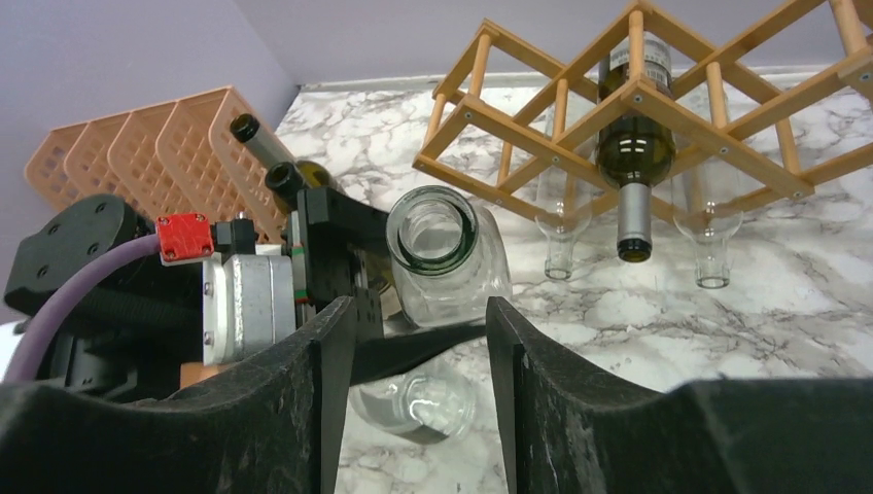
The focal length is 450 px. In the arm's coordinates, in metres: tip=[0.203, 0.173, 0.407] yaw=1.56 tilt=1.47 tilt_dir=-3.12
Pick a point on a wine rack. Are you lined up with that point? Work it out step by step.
Wine rack: pixel (717, 136)
Where the gripper would land, going straight down: (561, 469)
Error right in the picture ≈ 0.193 m
Error up in the picture ≈ 0.233 m
Picture right, in the arm's axes = (cos(yaw), sin(yaw)) = (cos(1.56), sin(1.56)) = (0.011, 1.000)
Picture up, in the arm's axes = (-sin(yaw), cos(yaw)) = (-1.000, 0.011)
Move = error right × picture right + error up × picture up = 0.193 × (0.011, 1.000) + 0.233 × (-1.000, 0.011) = (-0.231, 0.196) m
Target = tip + move = (0.203, 0.173) + (-0.231, 0.196) = (-0.028, 0.369) m
Length of the move = √((-0.231)² + 0.196²) = 0.303 m
Lined up (within 0.02 m)? 0.303 ≥ 0.02, so no
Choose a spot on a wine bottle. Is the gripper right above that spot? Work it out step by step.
Wine bottle: pixel (634, 159)
Where the gripper would land, going straight down: (561, 469)
Error right in the picture ≈ 0.124 m
Error up in the picture ≈ 0.234 m
Picture right, in the arm's axes = (cos(yaw), sin(yaw)) = (cos(1.56), sin(1.56)) = (0.011, 1.000)
Picture up, in the arm's axes = (-sin(yaw), cos(yaw)) = (-1.000, 0.011)
Move = error right × picture right + error up × picture up = 0.124 × (0.011, 1.000) + 0.234 × (-1.000, 0.011) = (-0.233, 0.127) m
Target = tip + move = (0.203, 0.173) + (-0.233, 0.127) = (-0.030, 0.300) m
Length of the move = √((-0.233)² + 0.127²) = 0.265 m
Lined up (within 0.02 m)? 0.265 ≥ 0.02, so no
